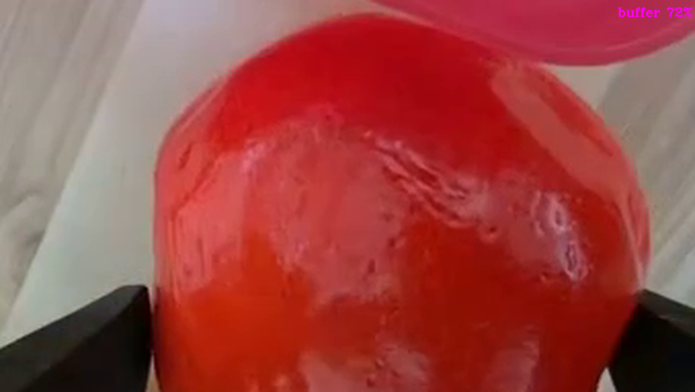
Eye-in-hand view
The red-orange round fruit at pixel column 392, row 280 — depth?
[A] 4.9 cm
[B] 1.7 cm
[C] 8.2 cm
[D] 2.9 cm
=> [C] 8.2 cm
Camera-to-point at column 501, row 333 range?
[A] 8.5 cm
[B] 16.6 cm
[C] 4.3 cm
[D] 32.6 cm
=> [A] 8.5 cm
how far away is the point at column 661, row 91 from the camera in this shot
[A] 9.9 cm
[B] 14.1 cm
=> [B] 14.1 cm
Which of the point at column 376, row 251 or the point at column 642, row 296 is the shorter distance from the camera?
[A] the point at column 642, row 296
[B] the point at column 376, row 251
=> [B] the point at column 376, row 251
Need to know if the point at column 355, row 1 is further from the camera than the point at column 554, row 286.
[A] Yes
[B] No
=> [A] Yes
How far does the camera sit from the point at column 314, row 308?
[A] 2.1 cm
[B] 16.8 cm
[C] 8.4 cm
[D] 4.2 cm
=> [C] 8.4 cm
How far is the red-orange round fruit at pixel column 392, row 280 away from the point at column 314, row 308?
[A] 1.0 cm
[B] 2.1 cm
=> [A] 1.0 cm
